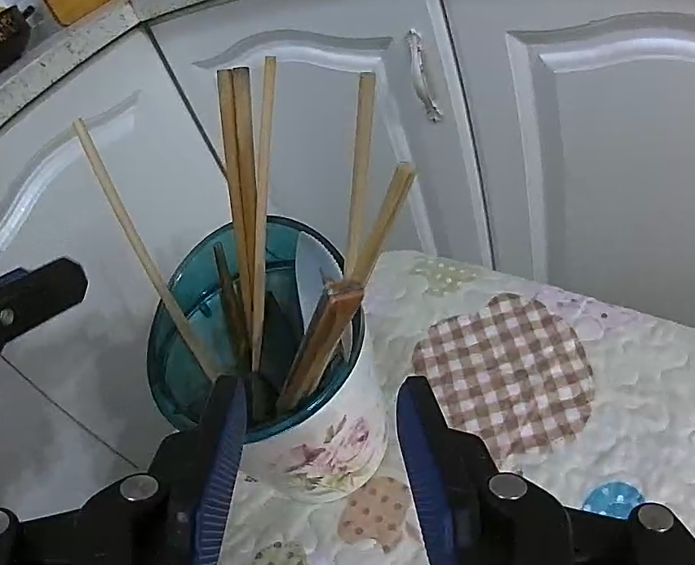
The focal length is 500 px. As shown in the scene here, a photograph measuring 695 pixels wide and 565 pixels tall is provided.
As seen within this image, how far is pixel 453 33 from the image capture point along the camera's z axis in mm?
439

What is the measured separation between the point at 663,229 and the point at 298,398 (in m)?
0.456

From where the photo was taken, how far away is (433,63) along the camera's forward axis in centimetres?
47.3

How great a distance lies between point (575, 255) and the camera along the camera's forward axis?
57.0 cm

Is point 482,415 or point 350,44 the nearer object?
point 482,415

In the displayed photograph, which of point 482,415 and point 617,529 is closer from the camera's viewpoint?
point 617,529

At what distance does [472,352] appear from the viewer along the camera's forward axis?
343 mm

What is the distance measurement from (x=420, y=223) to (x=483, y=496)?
61.2cm

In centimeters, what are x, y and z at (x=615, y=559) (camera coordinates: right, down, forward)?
(4.7, 4.8, 6.9)

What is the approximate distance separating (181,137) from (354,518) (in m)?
0.640

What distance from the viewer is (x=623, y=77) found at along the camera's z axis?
0.376 m

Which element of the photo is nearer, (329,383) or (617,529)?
(617,529)

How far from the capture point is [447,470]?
89 millimetres

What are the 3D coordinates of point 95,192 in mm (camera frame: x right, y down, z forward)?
(-350, -124, 632)

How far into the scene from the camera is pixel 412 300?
0.394 metres

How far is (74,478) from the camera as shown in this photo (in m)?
0.677

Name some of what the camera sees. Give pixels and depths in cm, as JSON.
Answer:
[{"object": "white floral utensil holder", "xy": [331, 432], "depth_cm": 23.3}, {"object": "patchwork quilt", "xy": [633, 419], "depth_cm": 26.8}]

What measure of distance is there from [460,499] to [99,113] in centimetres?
69.0
